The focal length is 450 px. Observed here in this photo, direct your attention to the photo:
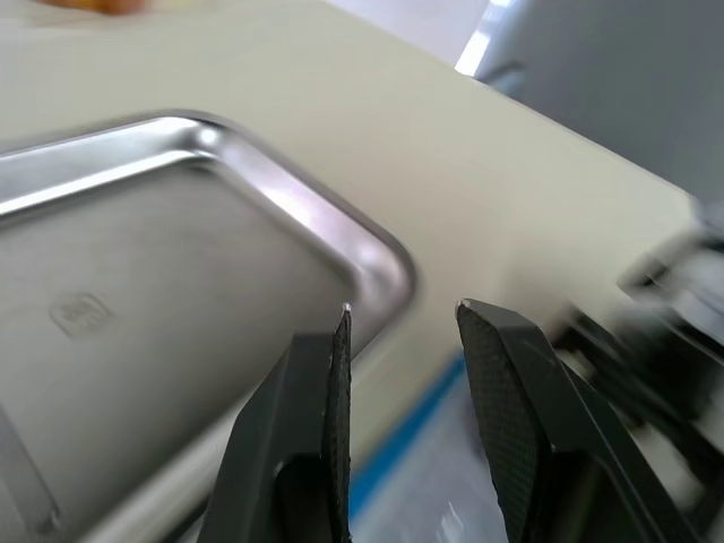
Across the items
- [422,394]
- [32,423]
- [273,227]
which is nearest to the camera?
[32,423]

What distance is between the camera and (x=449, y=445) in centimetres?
20.5

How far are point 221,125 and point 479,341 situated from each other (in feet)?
0.93

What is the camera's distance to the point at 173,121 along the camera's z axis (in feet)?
0.98

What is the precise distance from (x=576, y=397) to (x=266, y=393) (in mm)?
46

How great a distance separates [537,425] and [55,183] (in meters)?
0.29

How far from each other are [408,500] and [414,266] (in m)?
0.14

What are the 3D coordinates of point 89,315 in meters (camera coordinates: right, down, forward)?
(-0.127, 0.020, 0.205)

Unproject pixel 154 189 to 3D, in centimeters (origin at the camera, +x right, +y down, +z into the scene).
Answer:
(-13.2, -5.2, 27.9)

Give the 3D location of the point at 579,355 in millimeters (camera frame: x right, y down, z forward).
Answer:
(105, 41, 214)

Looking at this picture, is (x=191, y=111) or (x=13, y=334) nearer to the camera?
(x=13, y=334)

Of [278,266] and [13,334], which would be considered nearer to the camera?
[13,334]

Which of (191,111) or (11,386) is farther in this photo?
(191,111)

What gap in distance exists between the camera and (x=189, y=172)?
30.0 cm

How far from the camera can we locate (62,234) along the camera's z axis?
0.765 ft

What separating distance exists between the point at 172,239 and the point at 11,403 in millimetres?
112

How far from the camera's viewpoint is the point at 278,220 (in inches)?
11.41

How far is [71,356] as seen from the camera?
189mm

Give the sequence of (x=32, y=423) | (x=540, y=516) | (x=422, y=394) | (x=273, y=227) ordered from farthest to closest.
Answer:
1. (x=273, y=227)
2. (x=422, y=394)
3. (x=32, y=423)
4. (x=540, y=516)

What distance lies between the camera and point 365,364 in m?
0.22

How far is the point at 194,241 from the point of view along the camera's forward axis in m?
0.26

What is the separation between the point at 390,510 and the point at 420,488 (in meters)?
0.02

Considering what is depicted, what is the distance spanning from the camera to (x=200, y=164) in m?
0.31
